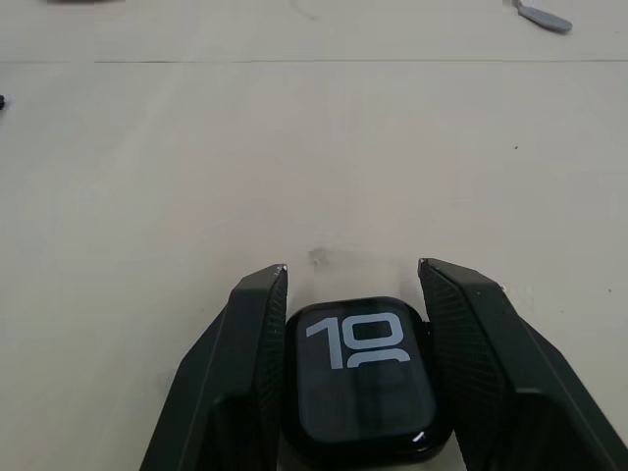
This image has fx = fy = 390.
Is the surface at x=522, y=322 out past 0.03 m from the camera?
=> yes
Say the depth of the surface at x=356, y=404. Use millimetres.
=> 77 mm
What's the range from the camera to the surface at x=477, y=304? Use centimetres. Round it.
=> 7 cm
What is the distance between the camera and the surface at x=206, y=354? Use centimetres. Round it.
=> 7 cm
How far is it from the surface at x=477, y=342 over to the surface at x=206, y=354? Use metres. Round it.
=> 0.05 m
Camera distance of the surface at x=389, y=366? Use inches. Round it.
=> 3 in
